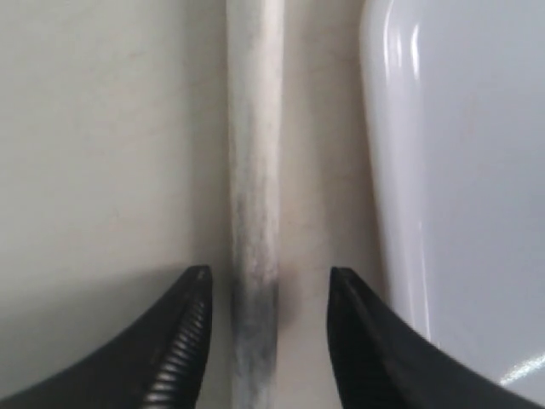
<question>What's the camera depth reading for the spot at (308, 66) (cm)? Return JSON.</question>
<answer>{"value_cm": 11.6}</answer>
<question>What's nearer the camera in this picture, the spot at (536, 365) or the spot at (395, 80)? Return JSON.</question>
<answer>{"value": "spot at (395, 80)"}</answer>
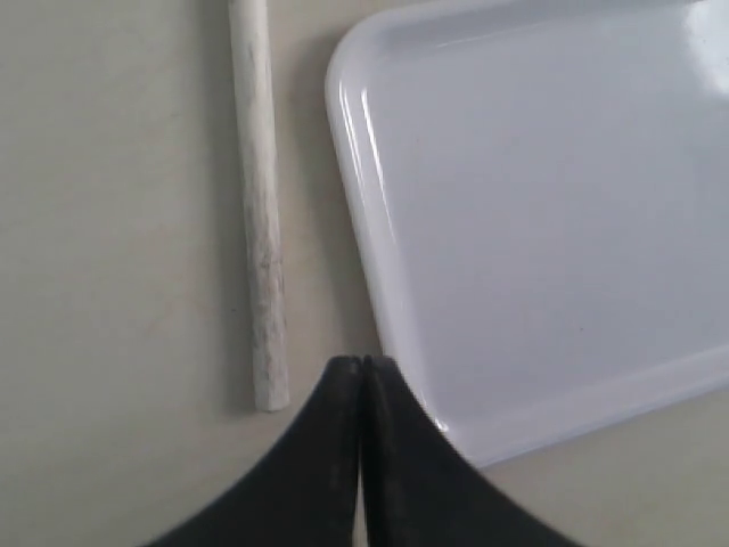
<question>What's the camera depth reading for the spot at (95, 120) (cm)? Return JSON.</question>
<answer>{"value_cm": 20.9}</answer>
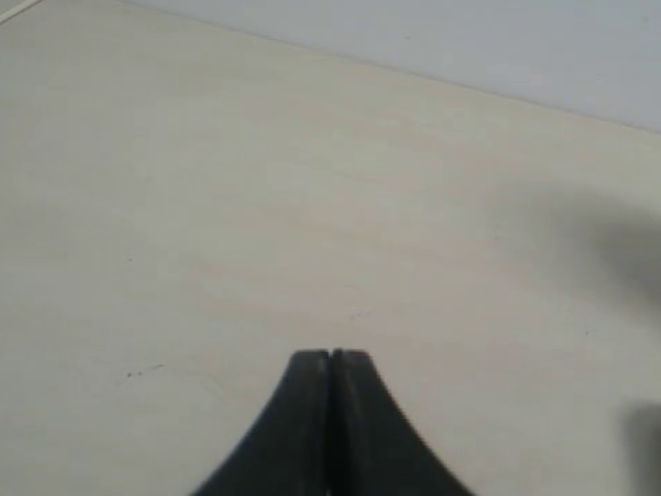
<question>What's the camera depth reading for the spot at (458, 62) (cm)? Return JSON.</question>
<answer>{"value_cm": 63.7}</answer>
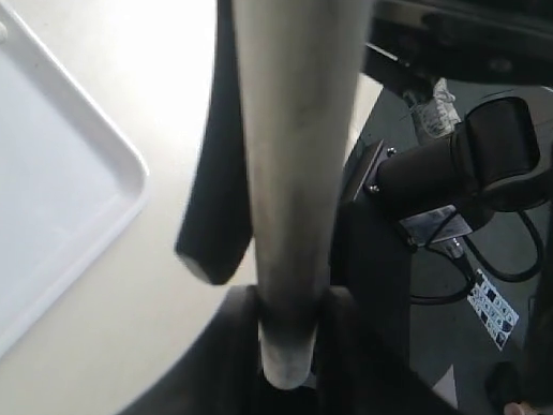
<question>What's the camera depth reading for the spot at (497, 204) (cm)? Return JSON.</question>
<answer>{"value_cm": 45.6}</answer>
